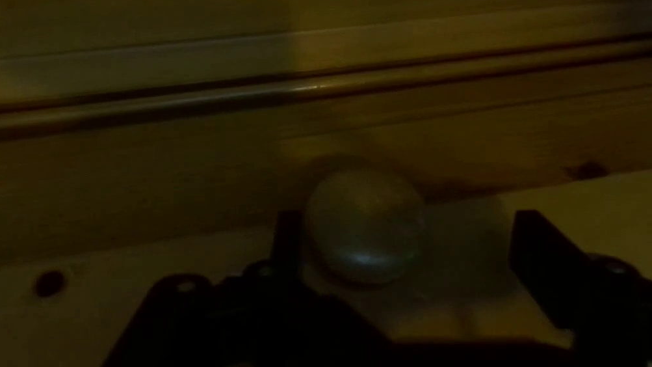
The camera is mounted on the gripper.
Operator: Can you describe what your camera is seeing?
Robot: In a dimly lit view, the dark fingers of a gripper are open near a pale, rounded knob-like object set against yellowish-brown boards with dark knots.
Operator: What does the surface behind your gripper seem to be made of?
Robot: It seems to be made of wood.
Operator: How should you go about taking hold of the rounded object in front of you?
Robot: Center your open fingers on either side of it and close them gently, since its smooth, curved surface could slip.
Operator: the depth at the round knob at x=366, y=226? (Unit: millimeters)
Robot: 165 millimeters
